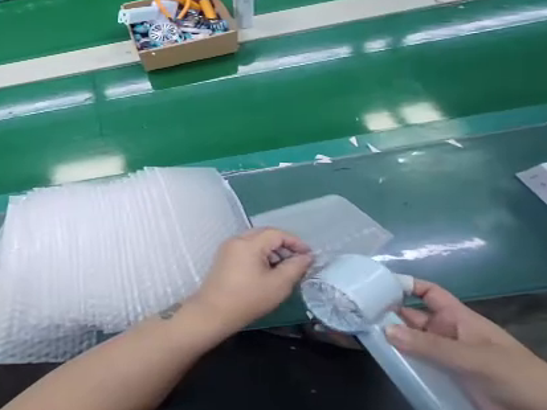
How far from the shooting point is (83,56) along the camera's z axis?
75.8cm

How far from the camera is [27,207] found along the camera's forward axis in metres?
0.555

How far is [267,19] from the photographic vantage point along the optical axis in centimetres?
78.4

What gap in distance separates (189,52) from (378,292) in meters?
0.561

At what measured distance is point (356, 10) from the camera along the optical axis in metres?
0.804

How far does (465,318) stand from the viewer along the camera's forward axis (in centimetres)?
42.9

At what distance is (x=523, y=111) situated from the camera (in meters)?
0.786

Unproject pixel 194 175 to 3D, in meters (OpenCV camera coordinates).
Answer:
(-0.114, -0.052, 0.630)

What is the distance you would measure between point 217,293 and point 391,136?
0.484 meters

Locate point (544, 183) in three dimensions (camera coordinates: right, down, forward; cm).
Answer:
(34.1, -5.3, 69.2)

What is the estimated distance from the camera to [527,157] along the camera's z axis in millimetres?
739

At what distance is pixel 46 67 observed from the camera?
2.399 ft

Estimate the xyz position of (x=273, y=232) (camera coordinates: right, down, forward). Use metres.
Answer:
(-0.004, 0.031, 0.431)

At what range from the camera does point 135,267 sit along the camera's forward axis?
0.535 m
